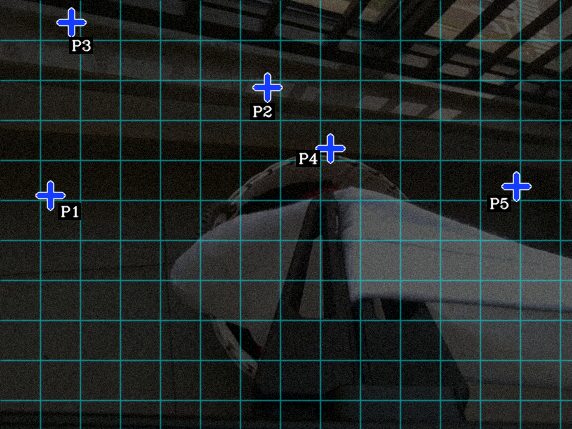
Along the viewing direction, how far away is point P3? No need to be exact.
61 cm
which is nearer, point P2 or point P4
Point P2
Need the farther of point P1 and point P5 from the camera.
Point P5
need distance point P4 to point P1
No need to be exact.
61 cm
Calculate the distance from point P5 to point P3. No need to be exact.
137 cm
